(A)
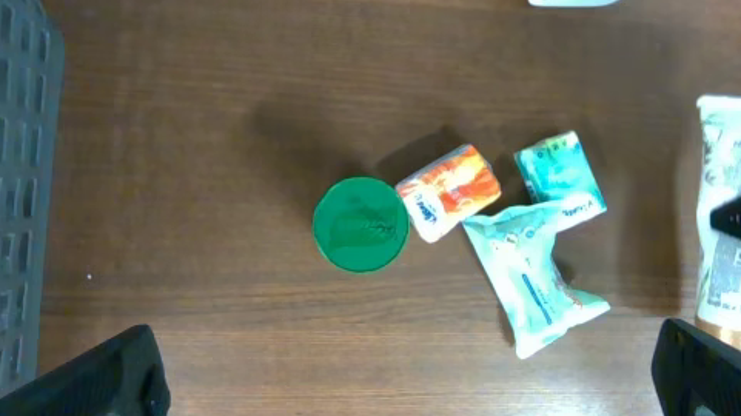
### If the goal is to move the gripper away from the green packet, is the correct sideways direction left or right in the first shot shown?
left

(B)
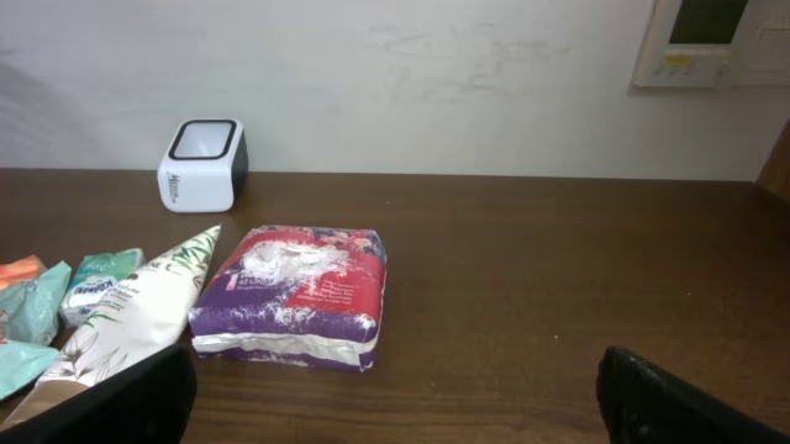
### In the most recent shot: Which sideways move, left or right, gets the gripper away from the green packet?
right

